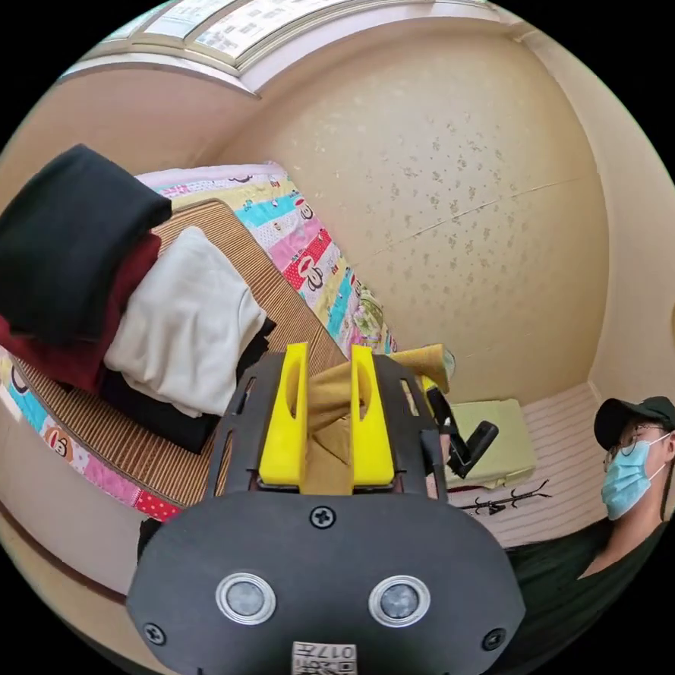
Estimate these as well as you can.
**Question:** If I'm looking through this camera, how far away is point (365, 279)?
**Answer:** about 1.52 meters

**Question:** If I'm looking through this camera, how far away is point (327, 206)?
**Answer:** about 1.24 meters

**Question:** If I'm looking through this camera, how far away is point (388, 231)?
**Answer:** about 1.27 meters

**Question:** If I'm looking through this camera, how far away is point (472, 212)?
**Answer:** about 1.06 meters

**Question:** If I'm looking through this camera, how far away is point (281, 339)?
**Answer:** about 0.69 meters

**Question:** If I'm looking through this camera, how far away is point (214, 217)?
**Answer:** about 0.59 meters

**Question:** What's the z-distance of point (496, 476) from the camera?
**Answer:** about 1.48 meters

